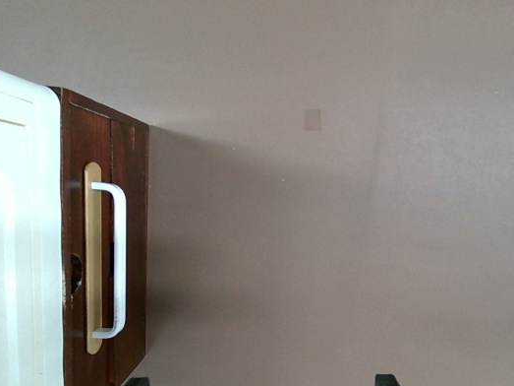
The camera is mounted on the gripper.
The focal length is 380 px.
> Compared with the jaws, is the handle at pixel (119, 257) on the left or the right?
Left, that's it.
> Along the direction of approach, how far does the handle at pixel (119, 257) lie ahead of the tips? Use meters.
The handle at pixel (119, 257): 0.291 m.
